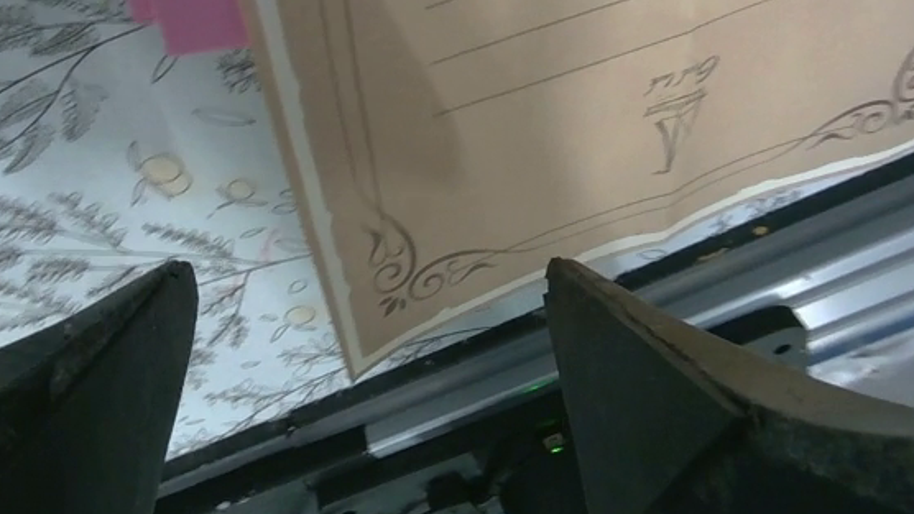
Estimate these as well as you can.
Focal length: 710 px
Prompt: What distance along the pointing axis separates the jaws from the paper located at column 615, row 12?
1: 2.4 cm
2: 4.3 cm
3: 14.0 cm
4: 7.8 cm
Response: 2

Prompt: Which way is the paper located at column 615, row 12 from the gripper, left or right?
1: left
2: right
Response: 2

